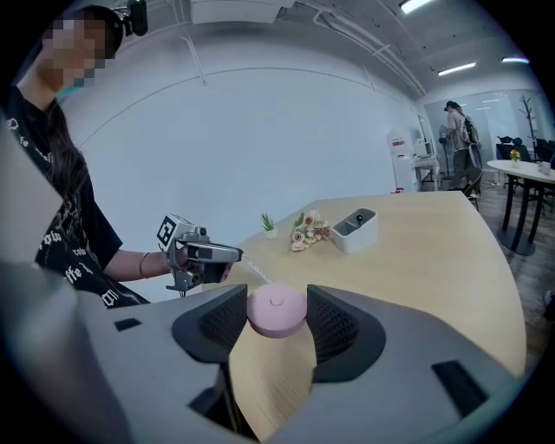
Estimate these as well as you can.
Let me know whether the point at (x=201, y=261) is farther from the camera than 100mm. -> Yes
Compute the depth of the point at (x=331, y=104) in camera coordinates. -> Estimated at 1117mm.
Along the viewing direction, how far away is the point at (x=388, y=186)? -> It's 1608mm away.
The point at (x=330, y=266) — depth? -> I'd say 324mm.
If you measured straight from the point at (x=227, y=109) to the point at (x=201, y=261) with a ruler, what would you get? -> The distance is about 1161mm.
Distance of the point at (x=227, y=109) from the lens? -> Around 816mm.
